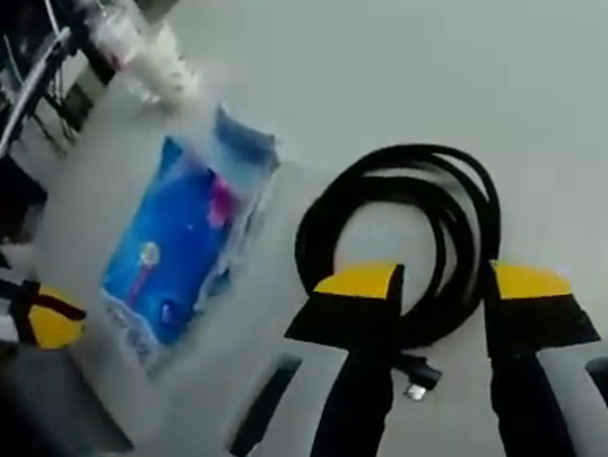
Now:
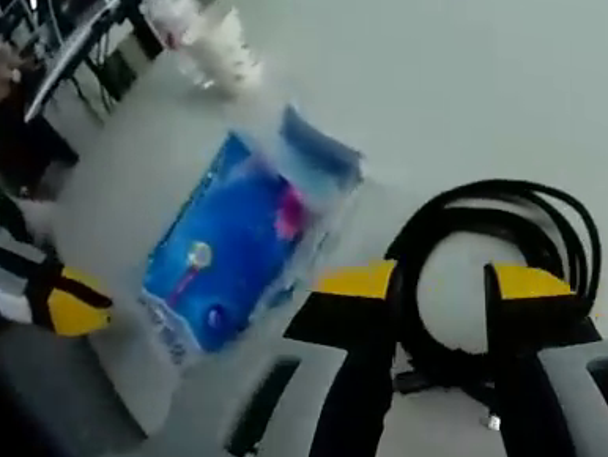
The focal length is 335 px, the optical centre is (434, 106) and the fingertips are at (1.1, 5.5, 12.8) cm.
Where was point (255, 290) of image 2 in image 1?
[198, 281]
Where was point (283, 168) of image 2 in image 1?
[214, 164]
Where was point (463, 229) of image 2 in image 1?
[378, 199]
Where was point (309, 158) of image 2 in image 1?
[238, 153]
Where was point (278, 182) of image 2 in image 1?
[208, 176]
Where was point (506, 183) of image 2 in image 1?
[413, 148]
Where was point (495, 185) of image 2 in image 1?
[403, 151]
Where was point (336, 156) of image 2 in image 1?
[256, 145]
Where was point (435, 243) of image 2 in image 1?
[350, 213]
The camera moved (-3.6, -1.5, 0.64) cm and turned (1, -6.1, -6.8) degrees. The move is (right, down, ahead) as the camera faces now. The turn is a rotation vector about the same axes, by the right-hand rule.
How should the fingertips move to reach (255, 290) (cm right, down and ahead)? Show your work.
In image 1: (198, 281)
Lens distortion: large, but it mostly cancels out here
Without the rotation = (198, 281) rotated by (-1, 6.1, 6.8) degrees = (228, 251)
Shift in y = 251 − 290 = -39 px
Pixels from centre = 251 − 106 = 145 px
Depth = (focal length × move down − pixels from centre × move ahead) / shift = (335 × (-1.5) − 145 × 0.64) / (-39) = (-502.5 − 92.8) / (-39) = -595.3 / (-39) = 15.3 cm
Right of the camera ≈ -10.4 cm
Down from the camera ≈ 10.8 cm
Offset = (right, down, depth) − fingertips = (-10.4, 10.8, 15.3) − (1.1, 5.5, 12.8) = (-11.5, 5.3, 2.5) cm
If I closed now, would that point be between the fingertips? no
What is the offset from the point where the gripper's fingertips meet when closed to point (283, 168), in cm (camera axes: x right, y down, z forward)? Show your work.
In image 1: (214, 164)
Lens distortion: too large to triangulate
Depth by eye ≈ 21.6 cm
Right of the camera ≈ -10.6 cm
Down from the camera ≈ 4.4 cm
Offset = (right, down, depth) − fingertips = (-10.6, 4.4, 21.6) − (1.1, 5.5, 12.8) = (-11.7, -1.1, 8.8) cm
If I closed now, would that point be between the fingertips? no
